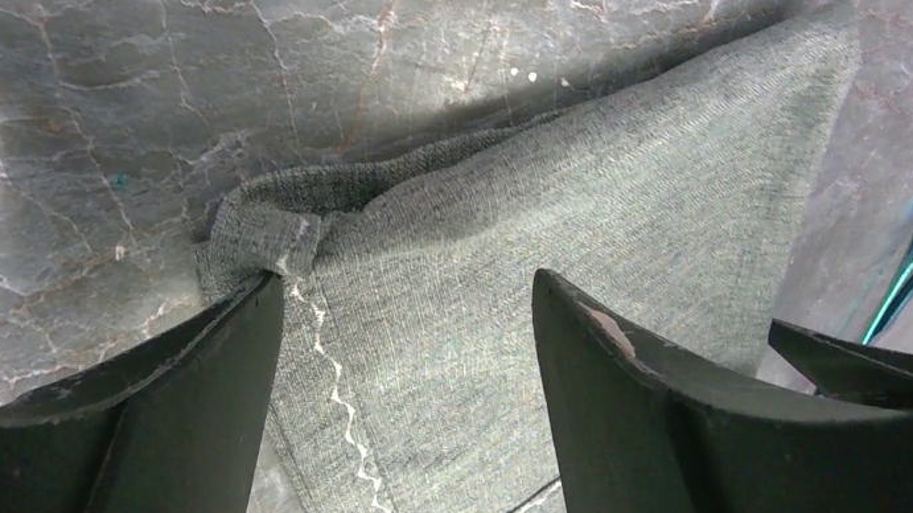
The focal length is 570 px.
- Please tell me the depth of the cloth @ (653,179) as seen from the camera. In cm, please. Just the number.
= 21.0
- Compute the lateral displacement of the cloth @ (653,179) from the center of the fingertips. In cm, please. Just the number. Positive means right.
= 9.1
